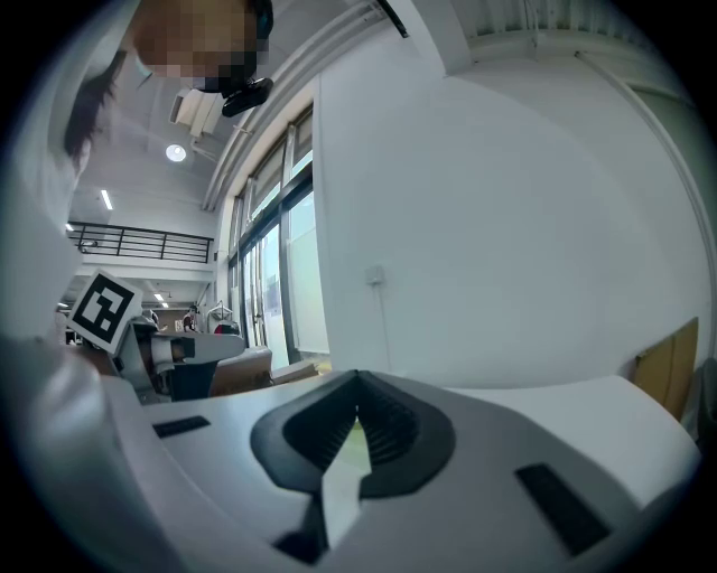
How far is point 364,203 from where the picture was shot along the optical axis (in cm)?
87.4

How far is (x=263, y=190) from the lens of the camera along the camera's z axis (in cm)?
291.5

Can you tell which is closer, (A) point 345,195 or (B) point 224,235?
(A) point 345,195

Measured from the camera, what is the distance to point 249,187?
3417 mm

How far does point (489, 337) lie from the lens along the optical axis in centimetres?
51.3

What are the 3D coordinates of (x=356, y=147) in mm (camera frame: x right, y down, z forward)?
(-34, -934, 939)

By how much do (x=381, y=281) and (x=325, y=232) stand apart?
0.521m

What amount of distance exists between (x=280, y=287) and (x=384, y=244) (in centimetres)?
147.4

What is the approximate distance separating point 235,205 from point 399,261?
5443 millimetres

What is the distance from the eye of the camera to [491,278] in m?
0.524

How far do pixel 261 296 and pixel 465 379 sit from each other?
261.9 centimetres

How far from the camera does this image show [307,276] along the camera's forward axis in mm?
1689

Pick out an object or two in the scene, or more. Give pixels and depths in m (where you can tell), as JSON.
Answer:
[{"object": "white wall", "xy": [505, 223], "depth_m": 0.491}, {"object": "white table", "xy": [594, 409]}]

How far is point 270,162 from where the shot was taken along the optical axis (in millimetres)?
2987

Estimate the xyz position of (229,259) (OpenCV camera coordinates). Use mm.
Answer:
(-3347, -671, 3555)

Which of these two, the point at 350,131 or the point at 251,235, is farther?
the point at 251,235

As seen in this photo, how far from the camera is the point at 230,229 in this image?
3763mm
